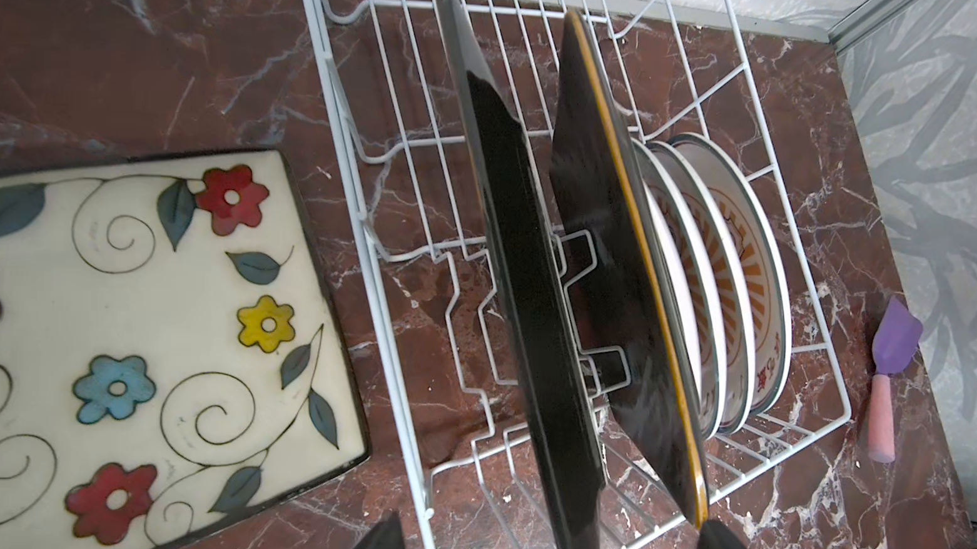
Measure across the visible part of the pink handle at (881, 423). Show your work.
True size ≈ 10.4 cm
Edges: (881, 374), (881, 462)
Apparent size = 462 - 374 = 88 px
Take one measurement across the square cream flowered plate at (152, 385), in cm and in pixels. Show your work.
True size ≈ 20.7 cm
Edges: (119, 165), (159, 545)
Apparent size = sqrt((159 - 119)^2 + (545 - 165)^2) = 382 px
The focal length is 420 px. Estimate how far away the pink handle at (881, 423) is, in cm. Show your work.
Depth = focal length * true size / apparent size = 420 * 10.4 / 88 = 49.6 cm
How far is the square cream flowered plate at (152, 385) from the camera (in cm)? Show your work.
Depth = focal length * true size / apparent size = 420 * 20.7 / 382 = 22.8 cm
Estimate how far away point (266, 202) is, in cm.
28.4
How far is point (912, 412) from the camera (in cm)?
56.3
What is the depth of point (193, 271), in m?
0.27
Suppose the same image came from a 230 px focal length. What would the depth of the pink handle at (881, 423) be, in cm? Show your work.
Depth = focal length * true size / apparent size = 230 * 10.4 / 88 = 27.2 cm
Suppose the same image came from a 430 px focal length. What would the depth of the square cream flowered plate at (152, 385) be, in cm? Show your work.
Depth = focal length * true size / apparent size = 430 * 20.7 / 382 = 23.3 cm
